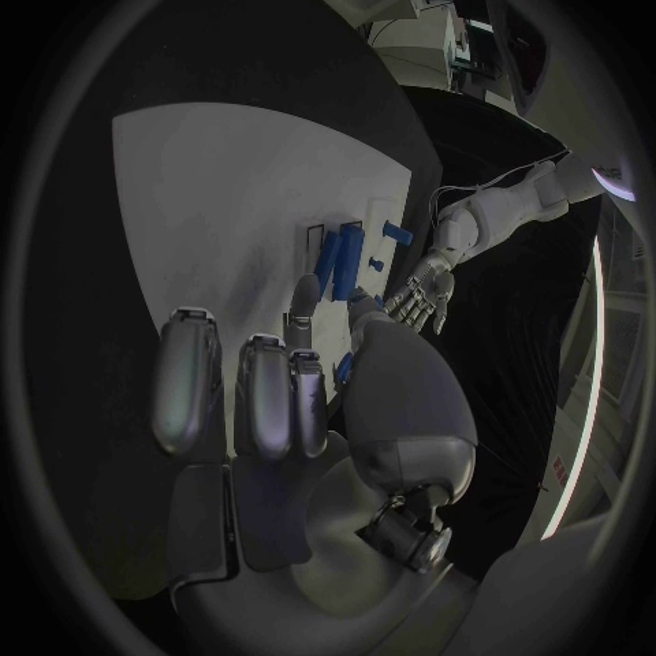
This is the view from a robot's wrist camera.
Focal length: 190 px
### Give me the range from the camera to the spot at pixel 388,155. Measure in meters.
0.216 meters

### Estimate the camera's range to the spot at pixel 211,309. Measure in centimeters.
11.8 centimeters

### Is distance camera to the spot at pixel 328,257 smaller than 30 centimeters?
yes

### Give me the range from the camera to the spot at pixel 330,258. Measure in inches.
7.0 inches

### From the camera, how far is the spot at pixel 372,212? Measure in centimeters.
23.7 centimeters

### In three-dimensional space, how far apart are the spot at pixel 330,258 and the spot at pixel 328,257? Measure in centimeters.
0.2 centimeters

